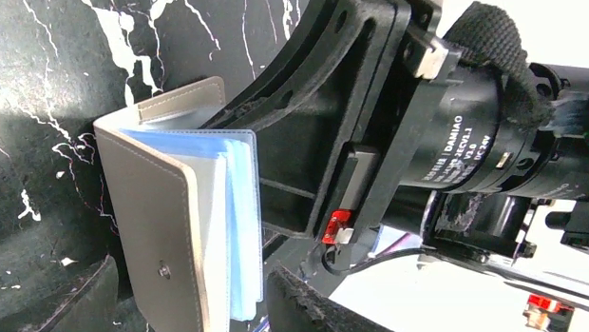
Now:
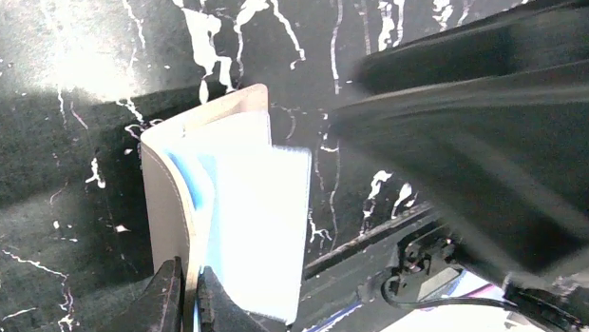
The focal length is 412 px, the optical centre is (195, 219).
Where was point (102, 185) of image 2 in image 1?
[37, 217]
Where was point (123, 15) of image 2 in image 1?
[27, 21]
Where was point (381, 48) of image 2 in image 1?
[285, 29]
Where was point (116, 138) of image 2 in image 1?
[44, 162]
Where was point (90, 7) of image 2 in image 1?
out of view
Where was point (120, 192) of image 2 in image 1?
[58, 221]
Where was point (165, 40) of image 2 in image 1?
[79, 44]
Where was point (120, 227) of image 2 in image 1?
[65, 260]
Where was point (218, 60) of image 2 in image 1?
[137, 60]
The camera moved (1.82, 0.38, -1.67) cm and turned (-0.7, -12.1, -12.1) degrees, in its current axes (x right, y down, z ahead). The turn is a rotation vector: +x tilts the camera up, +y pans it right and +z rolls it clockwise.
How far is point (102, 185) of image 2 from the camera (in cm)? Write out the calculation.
Match in image 1: (37, 217)
Lens distortion: small
With the camera's turn undone = (37, 217) rotated by (0.7, 12.1, 12.1) degrees = (134, 190)
Disparity in x = 134 − 102 = 32 px
Pixels from centre = 134 − 195 = -61 px
Depth = (focal length × move right − pixels from centre × move ahead) ÷ disparity = (412 × 1.82 − (-61) × (-1.67)) ÷ 32 = (749.84 − 101.87) ÷ 32 = 647.97 ÷ 32 = 20.2 cm
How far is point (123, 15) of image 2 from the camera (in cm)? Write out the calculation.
Match in image 1: (27, 21)
Lens distortion: small
With the camera's turn undone = (27, 21) rotated by (0.7, 12.1, 12.1) degrees = (163, 4)
Disparity in x = 163 − 123 = 40 px
Pixels from centre = 163 − 195 = -32 px
Depth = (focal length × move right − pixels from centre × move ahead) ÷ disparity = (412 × 1.82 − (-32) × (-1.67)) ÷ 40 = (749.84 − 53.44) ÷ 40 = 696.4 ÷ 40 = 17.4 cm
